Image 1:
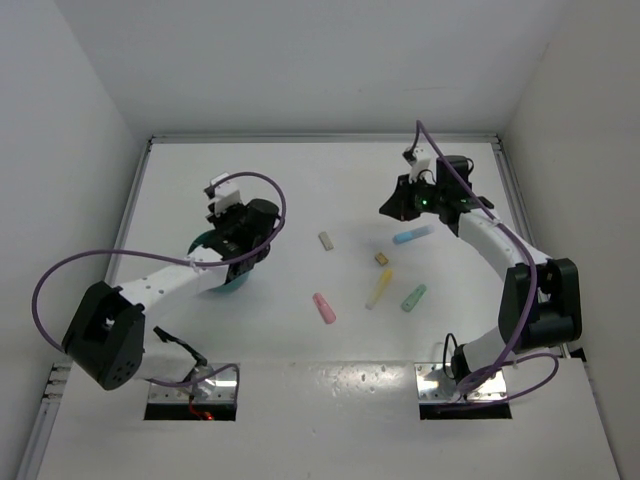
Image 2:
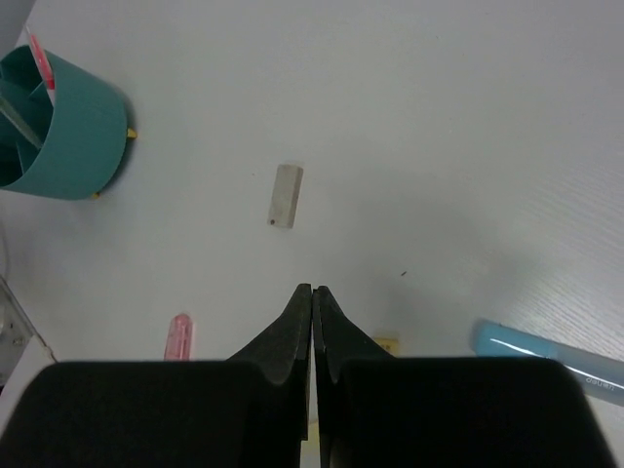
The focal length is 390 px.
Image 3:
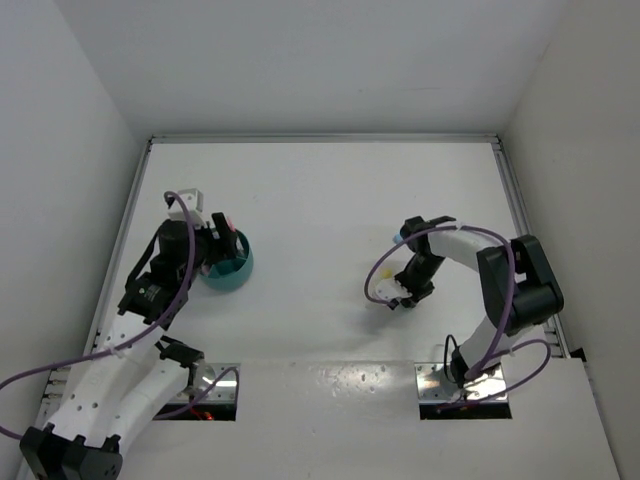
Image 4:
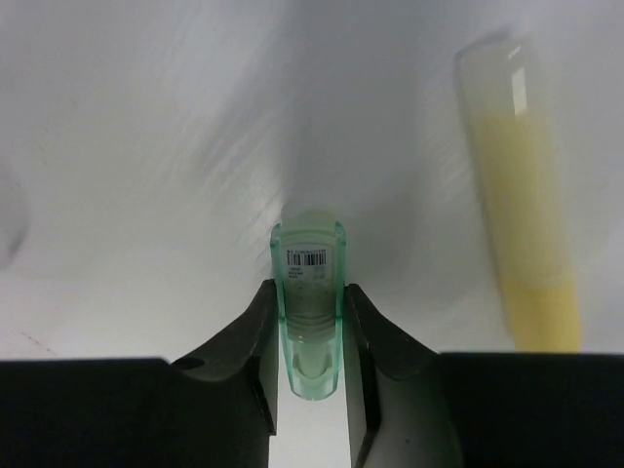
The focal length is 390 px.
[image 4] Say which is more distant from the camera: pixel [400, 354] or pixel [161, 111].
Pixel [161, 111] is deeper.
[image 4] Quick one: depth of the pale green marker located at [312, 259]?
I'd say 13.3 centimetres.
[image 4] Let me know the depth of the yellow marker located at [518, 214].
The camera is 13.1 centimetres from the yellow marker located at [518, 214].
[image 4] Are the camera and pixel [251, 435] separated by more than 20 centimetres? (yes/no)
no
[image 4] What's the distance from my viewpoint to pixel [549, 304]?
14.1 centimetres, roughly.
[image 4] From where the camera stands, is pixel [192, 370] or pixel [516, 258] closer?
That's pixel [192, 370].
